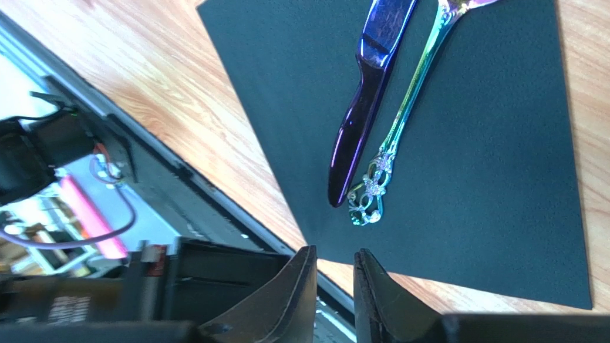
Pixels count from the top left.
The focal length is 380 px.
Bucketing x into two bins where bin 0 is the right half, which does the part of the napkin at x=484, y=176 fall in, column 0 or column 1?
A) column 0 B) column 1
A

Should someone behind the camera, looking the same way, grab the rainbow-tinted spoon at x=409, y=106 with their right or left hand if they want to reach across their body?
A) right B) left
B

